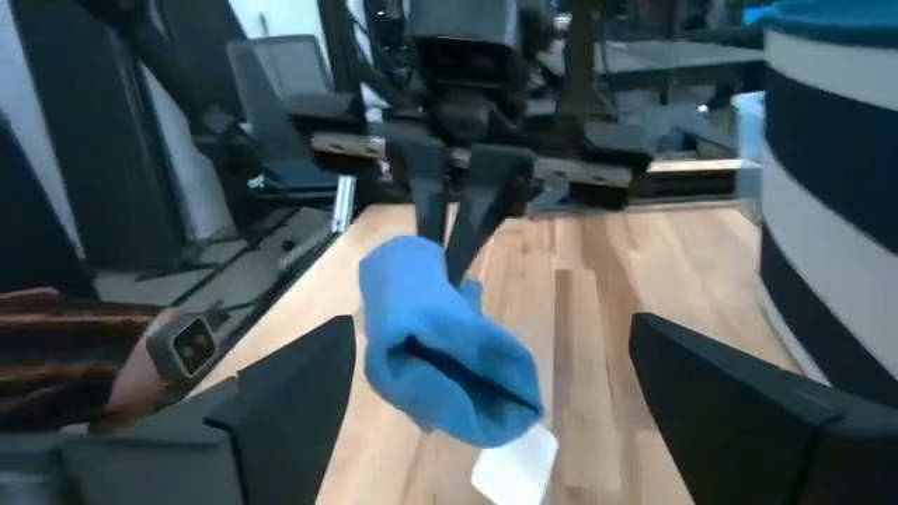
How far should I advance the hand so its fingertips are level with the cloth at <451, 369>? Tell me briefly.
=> Around 3.4 cm to go.
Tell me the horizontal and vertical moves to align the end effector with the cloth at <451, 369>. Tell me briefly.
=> Jog 1.3 cm to the left and 3.5 cm down.
